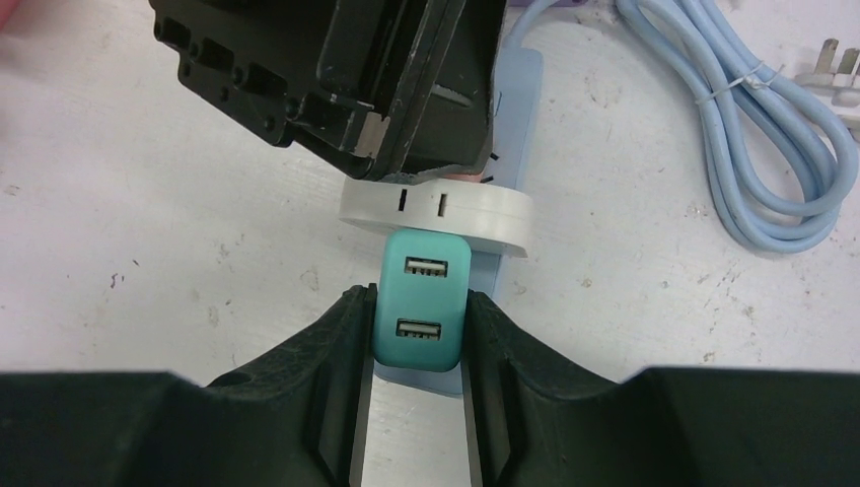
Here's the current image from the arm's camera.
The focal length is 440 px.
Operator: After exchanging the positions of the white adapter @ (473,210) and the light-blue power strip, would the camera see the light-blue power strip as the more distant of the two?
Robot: No
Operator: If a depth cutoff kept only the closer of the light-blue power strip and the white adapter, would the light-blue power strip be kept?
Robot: No
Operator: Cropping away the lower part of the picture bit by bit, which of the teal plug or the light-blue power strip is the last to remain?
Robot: The light-blue power strip
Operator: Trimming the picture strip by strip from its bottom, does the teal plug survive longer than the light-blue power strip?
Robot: No
